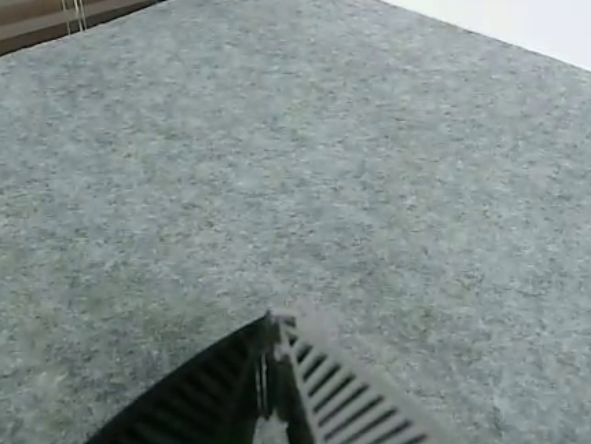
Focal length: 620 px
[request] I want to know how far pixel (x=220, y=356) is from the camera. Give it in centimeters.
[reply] 11.8 centimeters
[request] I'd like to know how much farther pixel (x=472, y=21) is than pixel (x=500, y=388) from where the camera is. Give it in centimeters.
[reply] 24.5 centimeters
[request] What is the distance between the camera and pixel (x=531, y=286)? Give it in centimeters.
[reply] 27.1 centimeters
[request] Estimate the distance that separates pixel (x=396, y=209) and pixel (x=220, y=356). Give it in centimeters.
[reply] 20.5 centimeters
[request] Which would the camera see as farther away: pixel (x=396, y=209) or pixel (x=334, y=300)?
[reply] Pixel (x=396, y=209)
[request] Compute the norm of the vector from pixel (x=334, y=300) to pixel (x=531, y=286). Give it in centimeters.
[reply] 8.8 centimeters
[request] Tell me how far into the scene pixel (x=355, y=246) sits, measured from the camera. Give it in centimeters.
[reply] 28.8 centimeters
